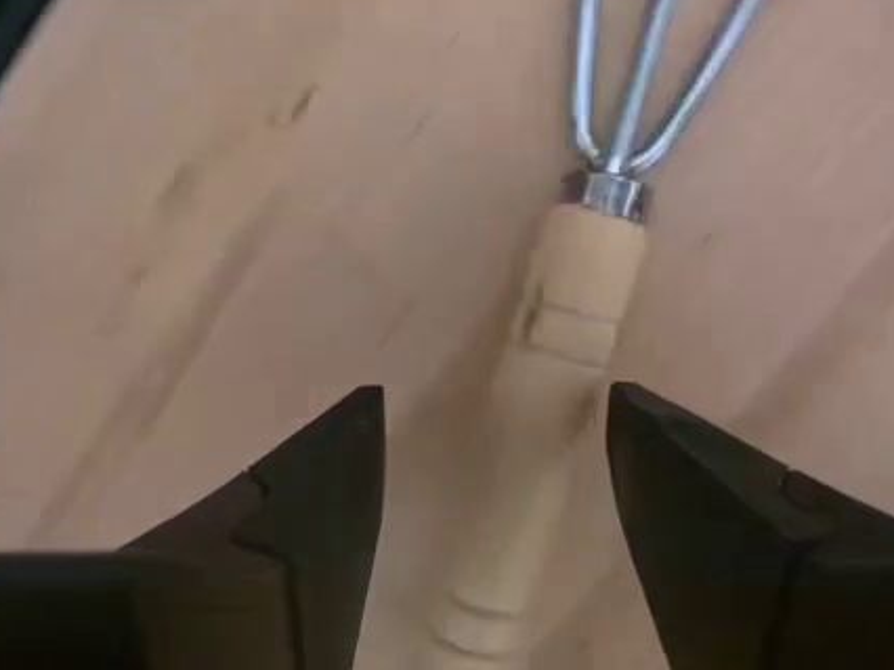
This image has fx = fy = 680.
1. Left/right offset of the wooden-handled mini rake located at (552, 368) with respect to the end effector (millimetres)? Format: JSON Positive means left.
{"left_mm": -10}
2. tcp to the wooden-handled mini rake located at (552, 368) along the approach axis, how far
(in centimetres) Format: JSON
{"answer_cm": 1.3}
